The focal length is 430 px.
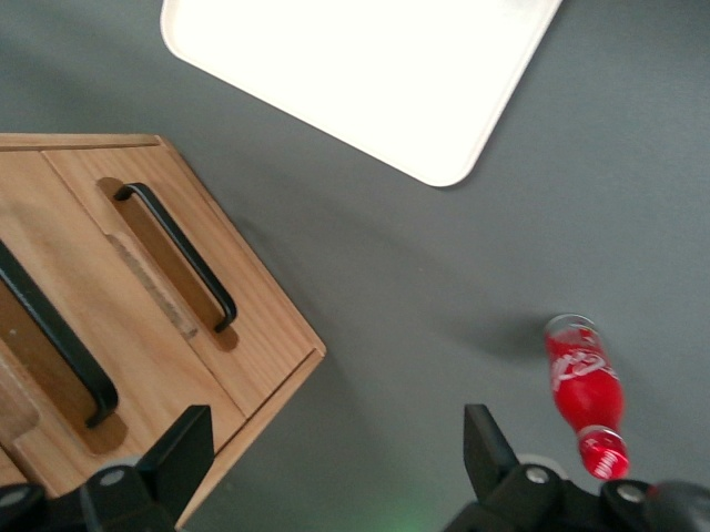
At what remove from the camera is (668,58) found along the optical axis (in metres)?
0.356

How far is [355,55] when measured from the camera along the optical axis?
1.418ft

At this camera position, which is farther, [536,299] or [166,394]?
[536,299]

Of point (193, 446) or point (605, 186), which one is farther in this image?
point (605, 186)

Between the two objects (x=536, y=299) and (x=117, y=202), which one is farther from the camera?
(x=536, y=299)

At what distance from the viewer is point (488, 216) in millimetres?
441

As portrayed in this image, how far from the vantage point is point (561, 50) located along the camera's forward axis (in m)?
0.377

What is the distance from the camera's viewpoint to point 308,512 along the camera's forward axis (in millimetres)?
660

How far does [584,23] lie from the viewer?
1.203ft

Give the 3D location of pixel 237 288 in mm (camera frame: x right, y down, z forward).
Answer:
(-138, 25, 482)

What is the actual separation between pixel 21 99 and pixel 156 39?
255mm

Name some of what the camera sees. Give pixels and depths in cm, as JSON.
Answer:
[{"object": "small red bottle", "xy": [582, 382], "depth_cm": 33.9}]

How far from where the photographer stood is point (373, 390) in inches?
21.73

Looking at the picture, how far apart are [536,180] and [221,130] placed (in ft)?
1.178

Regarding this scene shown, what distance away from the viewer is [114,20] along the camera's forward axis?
1.664 ft

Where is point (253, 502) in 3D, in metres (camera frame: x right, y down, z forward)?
(-0.174, 0.387, 0.694)

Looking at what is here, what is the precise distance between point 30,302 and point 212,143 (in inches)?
11.95

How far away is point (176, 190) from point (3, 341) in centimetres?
26.1
